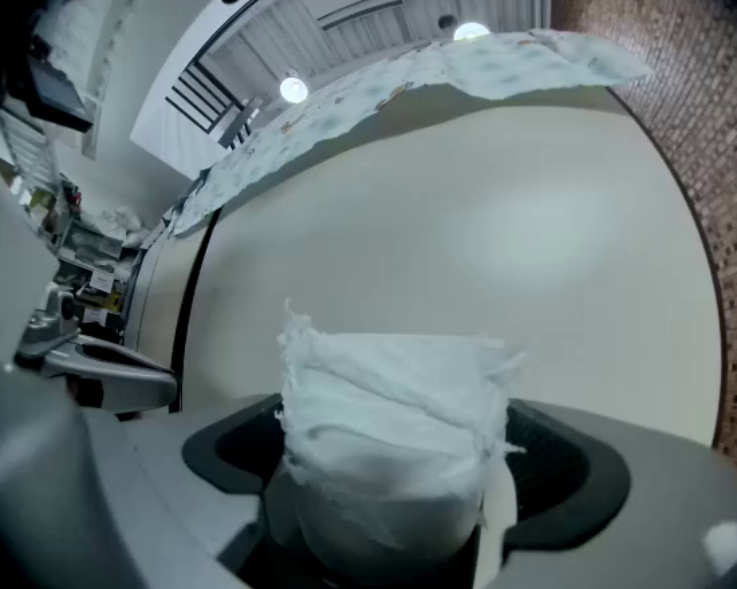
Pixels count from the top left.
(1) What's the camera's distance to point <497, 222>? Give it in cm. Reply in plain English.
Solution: In camera coordinates, point <497, 222> has a depth of 13.4 centimeters.
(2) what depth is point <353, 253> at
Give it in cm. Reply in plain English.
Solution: Along the camera's viewing axis, point <353, 253> is 19.7 centimeters out.
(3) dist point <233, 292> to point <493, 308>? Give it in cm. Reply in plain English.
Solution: From point <233, 292> to point <493, 308> it is 35.9 centimeters.
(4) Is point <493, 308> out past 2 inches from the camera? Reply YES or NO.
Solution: YES
